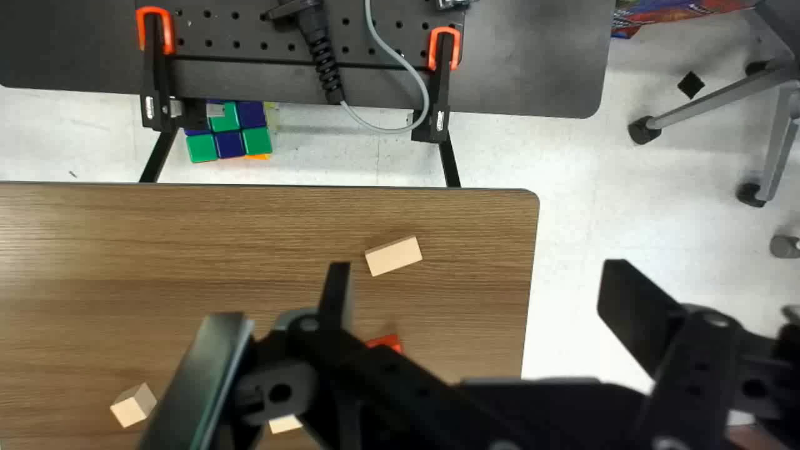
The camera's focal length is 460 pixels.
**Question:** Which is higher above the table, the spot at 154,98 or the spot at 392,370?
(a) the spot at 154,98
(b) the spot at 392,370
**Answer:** (b) the spot at 392,370

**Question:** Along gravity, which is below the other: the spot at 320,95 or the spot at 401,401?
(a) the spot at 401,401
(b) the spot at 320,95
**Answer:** (b) the spot at 320,95

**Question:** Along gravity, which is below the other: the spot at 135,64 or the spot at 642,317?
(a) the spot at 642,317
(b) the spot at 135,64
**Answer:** (b) the spot at 135,64

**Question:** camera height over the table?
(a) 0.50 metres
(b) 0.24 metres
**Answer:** (a) 0.50 metres

